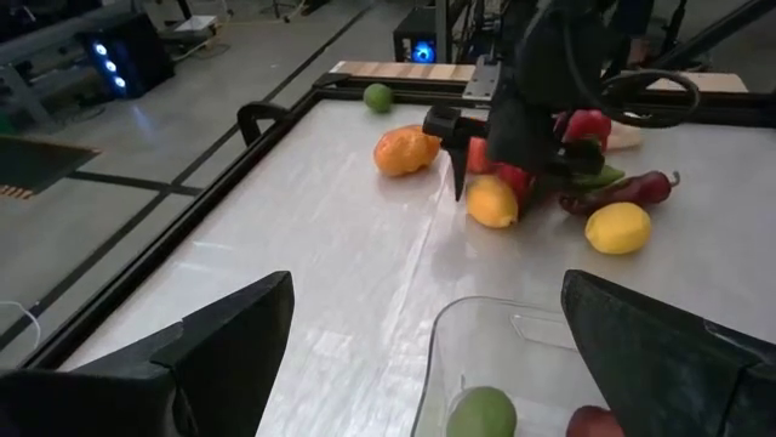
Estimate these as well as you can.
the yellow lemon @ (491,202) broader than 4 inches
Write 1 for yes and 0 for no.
0
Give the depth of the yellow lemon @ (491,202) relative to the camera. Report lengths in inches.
16.8 inches from the camera.
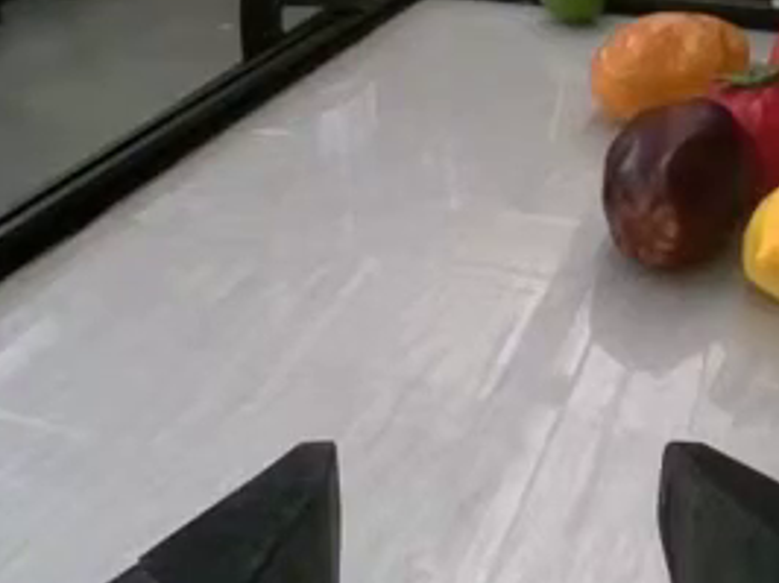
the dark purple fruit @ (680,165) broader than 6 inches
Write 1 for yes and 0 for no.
0
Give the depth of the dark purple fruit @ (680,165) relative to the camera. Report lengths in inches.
15.7 inches from the camera.
